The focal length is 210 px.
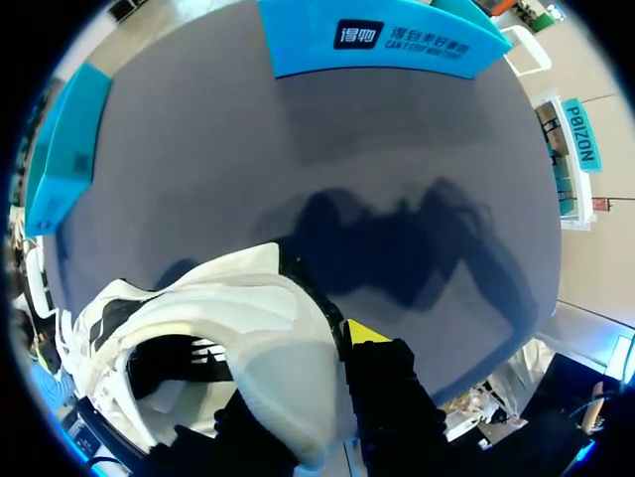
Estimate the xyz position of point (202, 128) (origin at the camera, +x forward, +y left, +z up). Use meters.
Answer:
(0.210, 0.172, 0.155)

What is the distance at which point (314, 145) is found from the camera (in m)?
0.23

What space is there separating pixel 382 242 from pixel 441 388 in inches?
12.58

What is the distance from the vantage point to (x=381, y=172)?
242mm

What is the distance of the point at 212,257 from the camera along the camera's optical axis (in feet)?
0.75

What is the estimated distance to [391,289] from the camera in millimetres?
257

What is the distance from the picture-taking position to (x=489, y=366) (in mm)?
308

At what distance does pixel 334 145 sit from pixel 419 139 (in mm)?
120

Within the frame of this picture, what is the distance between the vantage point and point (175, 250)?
22.1 cm

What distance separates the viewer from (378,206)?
0.805 feet

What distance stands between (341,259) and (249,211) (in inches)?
4.86

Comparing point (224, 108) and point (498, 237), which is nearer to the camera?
point (224, 108)

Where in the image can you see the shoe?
(227, 337)

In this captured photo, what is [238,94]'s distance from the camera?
0.21 metres

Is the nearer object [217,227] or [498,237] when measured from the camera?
[217,227]

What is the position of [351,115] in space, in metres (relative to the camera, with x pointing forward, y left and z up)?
(0.231, -0.026, 0.165)

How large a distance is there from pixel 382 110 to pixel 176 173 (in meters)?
0.29
